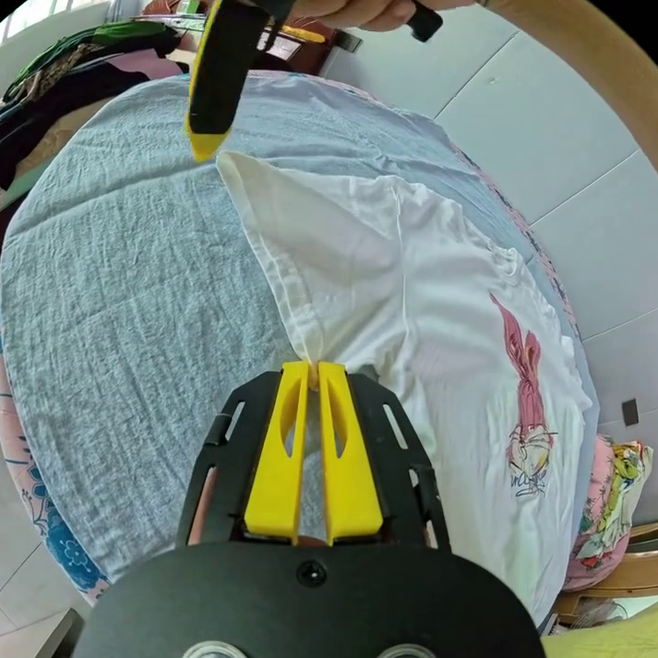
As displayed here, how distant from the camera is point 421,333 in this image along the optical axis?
309 mm

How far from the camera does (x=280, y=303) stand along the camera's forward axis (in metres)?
0.24

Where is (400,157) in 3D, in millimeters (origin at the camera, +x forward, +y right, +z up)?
(541, 169, 408)

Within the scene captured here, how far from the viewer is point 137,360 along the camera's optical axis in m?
0.17

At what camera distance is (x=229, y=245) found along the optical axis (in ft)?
0.80

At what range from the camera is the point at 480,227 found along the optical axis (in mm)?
596

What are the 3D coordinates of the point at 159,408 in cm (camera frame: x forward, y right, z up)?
(15.9, -12.5, -5.5)

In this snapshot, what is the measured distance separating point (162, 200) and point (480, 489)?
0.51 metres

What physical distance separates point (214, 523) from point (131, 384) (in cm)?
15.9

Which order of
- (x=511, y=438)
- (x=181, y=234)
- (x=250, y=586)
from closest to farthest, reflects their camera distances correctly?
(x=250, y=586)
(x=181, y=234)
(x=511, y=438)

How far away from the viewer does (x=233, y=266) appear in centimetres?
23.6

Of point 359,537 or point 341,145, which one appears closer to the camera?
point 359,537

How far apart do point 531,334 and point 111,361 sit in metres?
0.71

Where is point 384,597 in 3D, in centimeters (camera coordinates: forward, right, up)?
(3.4, 1.3, -5.4)

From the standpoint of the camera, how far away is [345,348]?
25.9cm

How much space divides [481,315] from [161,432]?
457 mm

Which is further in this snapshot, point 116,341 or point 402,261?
point 402,261

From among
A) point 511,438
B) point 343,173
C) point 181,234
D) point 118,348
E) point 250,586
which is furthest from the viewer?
point 343,173

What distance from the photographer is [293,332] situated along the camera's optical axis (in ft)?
0.77

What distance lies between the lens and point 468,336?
1.162ft

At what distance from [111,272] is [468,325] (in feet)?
1.46

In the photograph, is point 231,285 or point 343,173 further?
point 343,173

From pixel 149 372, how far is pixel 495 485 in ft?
1.39
